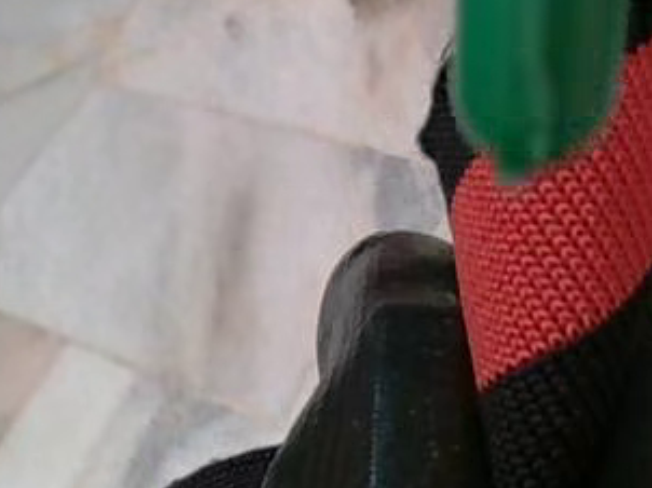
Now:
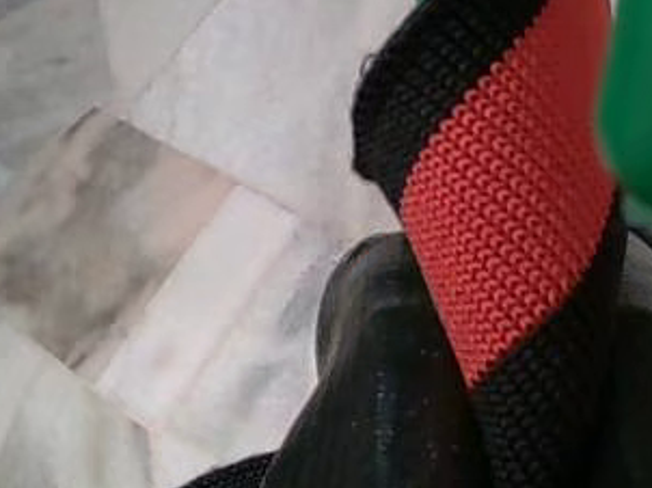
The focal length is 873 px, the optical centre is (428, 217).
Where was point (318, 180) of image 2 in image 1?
[153, 331]
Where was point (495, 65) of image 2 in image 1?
moved
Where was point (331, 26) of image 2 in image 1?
[156, 175]
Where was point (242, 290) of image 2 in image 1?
[80, 453]
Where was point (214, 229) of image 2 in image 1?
[46, 392]
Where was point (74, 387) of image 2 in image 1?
out of view
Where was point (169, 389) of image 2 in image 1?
out of view
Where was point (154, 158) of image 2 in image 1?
out of view
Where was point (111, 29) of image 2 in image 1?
out of view
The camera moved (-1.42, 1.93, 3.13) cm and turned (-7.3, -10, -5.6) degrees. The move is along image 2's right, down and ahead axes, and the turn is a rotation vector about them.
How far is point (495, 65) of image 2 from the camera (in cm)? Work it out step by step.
Match in image 1: it moved, so can't triangulate
Depth ≈ 5.9 cm
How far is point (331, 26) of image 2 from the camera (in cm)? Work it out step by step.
Match in image 1: (156, 175)
Lens distortion: small
Corrected for the turn = (156, 175) rotated by (7.3, 10, 5.6) degrees = (324, 47)
Shift in y = 47 − 26 = 21 px
Pixels from centre = 47 − 217 = -170 px
Depth = (focal length × move down − pixels from centre × move ahead) / shift = (873 × 1.93 − (-170) × 3.13) / 21 = (1684.89 − (-532.1)) / 21 = 2216.99 / 21 = 105.6 cm
